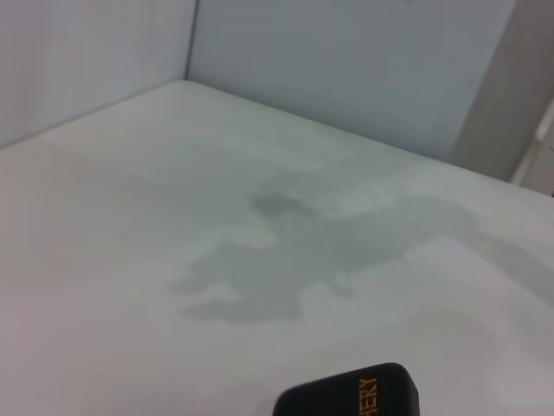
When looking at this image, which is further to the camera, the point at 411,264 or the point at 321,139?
the point at 321,139

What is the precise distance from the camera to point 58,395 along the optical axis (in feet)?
0.853

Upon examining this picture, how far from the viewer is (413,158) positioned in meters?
0.679

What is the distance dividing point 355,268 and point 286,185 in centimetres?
13.4

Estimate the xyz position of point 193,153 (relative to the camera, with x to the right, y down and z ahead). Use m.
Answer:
(-0.079, -0.058, 0.537)

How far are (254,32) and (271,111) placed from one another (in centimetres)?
10.9

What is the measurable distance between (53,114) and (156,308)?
279 millimetres

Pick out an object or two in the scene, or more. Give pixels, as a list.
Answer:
- black glasses case [351, 401]

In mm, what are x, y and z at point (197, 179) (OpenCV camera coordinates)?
(-68, -28, 490)

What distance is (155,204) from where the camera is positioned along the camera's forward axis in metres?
0.437

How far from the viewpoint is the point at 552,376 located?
0.362 metres

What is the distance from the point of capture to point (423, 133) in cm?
72.3

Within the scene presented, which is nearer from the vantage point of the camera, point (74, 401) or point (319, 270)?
point (74, 401)

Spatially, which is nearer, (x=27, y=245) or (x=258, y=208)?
(x=27, y=245)

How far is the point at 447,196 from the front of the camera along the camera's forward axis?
59.5 centimetres

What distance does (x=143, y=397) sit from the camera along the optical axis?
10.63 inches

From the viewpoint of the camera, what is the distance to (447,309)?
1.316ft

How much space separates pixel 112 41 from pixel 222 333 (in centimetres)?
38.1
